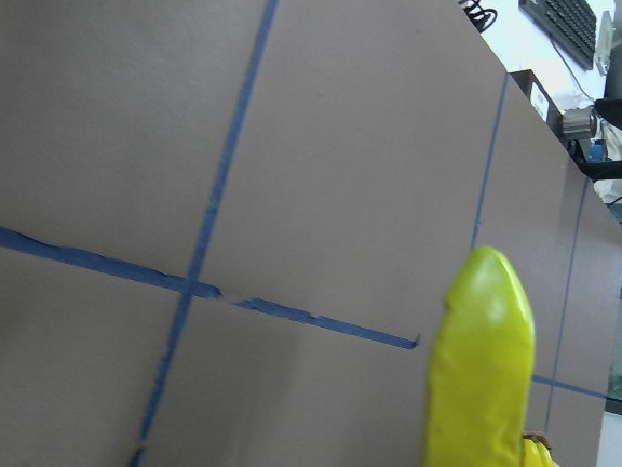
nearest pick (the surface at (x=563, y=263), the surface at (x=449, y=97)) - The surface at (x=449, y=97)
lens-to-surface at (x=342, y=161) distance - 46 centimeters
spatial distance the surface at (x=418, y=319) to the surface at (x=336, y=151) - 23 centimeters
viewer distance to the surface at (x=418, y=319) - 57 centimeters
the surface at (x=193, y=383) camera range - 36 centimeters
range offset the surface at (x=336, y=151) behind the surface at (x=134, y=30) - 14 centimeters
